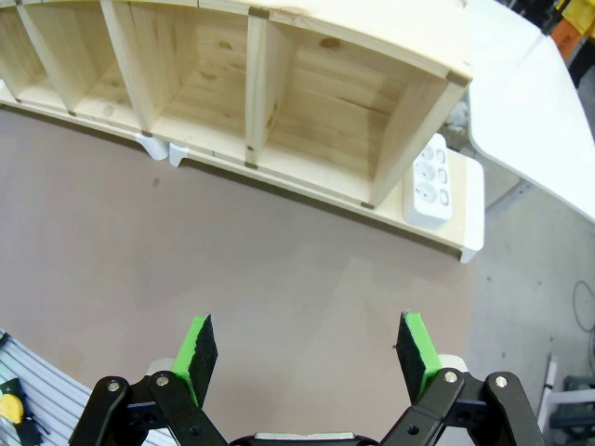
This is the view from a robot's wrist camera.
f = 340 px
depth of the power strip at pixel (429, 181)
I need it in centimeters.
Answer:
51 centimeters
Please tell me the depth of point (332, 87) as seen from the camera. I need it in centimeters.
Answer:
55 centimeters
I want to know how far point (354, 286) is from the camera. I need it in centimeters.
Answer:
53 centimeters
I want to know how far the power strip at pixel (429, 181) is from point (332, 87). I need it in centimeters.
Answer:
23 centimeters
Estimate how far from the lens point (118, 179) is. I need it in centimeters.
Answer:
54 centimeters
